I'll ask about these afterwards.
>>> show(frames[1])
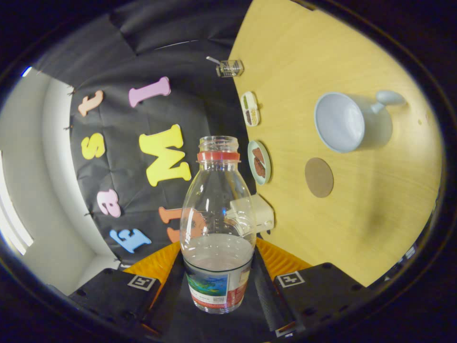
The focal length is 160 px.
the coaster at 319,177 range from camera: 33.0 cm
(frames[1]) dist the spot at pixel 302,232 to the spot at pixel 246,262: 42.8 cm
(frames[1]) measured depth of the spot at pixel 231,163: 10.4 cm
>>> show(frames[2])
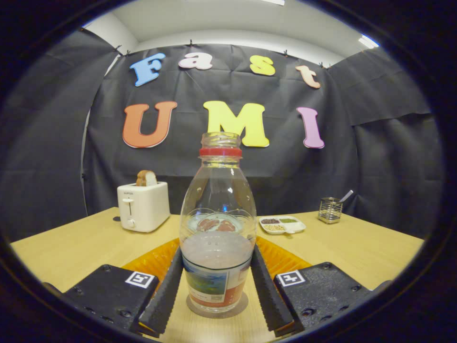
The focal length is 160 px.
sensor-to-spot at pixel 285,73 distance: 86.5 cm
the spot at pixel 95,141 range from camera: 62.9 cm
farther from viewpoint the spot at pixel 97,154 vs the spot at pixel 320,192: the spot at pixel 320,192
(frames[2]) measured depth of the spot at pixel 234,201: 9.9 cm
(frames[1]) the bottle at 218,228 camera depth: 9.2 cm
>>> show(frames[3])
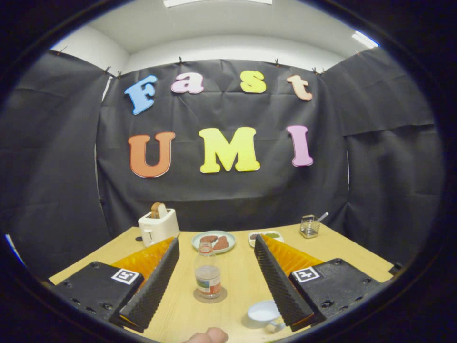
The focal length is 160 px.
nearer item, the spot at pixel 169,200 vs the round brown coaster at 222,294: the round brown coaster at 222,294
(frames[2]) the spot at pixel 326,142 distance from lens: 83.5 cm
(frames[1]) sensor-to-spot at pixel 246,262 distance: 9.6 cm
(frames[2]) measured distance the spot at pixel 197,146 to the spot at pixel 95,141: 60.9 cm
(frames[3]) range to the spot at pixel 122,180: 81.3 cm
